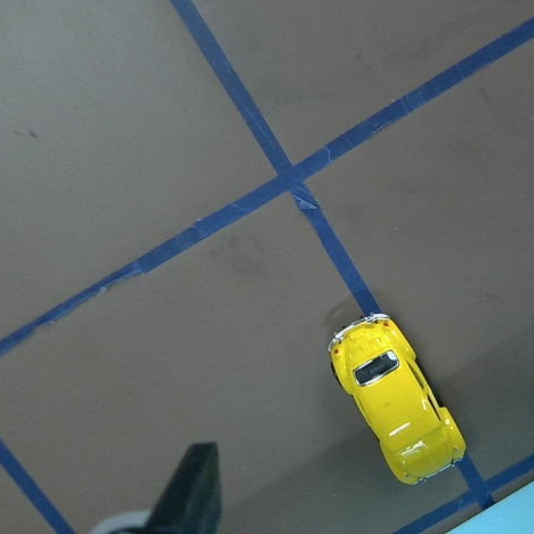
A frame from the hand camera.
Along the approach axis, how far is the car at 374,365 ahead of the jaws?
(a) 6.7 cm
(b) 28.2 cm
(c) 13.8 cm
c
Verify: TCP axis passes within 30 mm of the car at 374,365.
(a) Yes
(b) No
a
